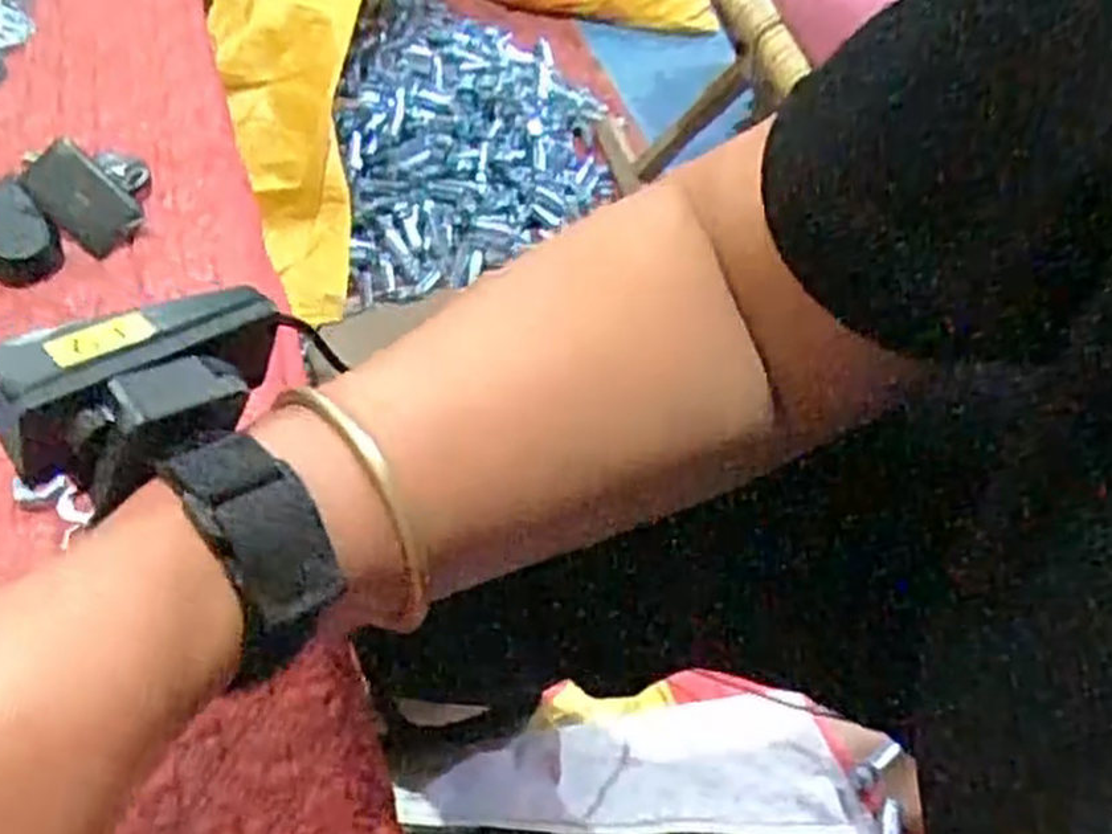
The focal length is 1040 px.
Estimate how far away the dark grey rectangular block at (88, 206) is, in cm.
44.5
